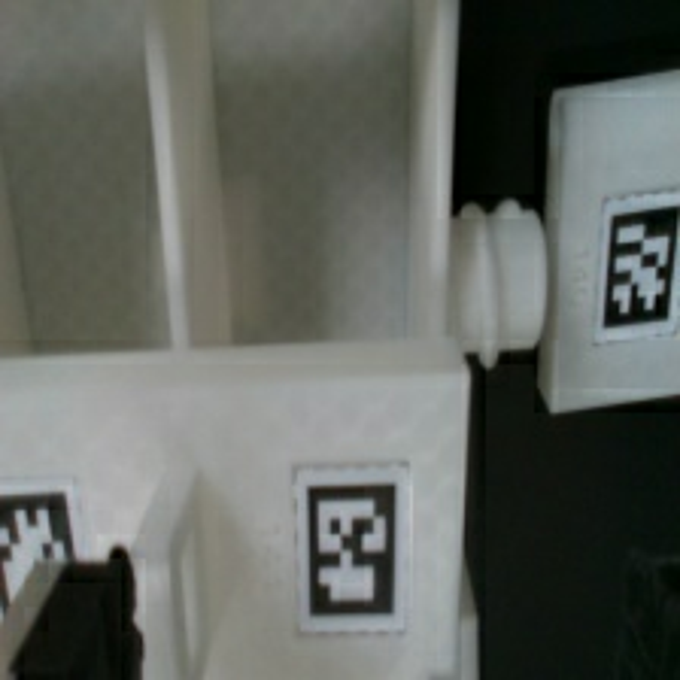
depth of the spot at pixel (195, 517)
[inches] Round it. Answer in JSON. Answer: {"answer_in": 4}
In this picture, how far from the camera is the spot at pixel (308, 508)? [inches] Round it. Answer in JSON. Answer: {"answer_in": 4}
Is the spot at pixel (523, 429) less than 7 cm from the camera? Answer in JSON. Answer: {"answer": false}
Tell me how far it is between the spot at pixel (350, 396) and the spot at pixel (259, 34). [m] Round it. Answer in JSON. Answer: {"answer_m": 0.07}
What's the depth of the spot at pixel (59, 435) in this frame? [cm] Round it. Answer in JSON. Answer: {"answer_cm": 11}
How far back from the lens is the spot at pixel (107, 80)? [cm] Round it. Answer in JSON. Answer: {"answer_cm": 14}
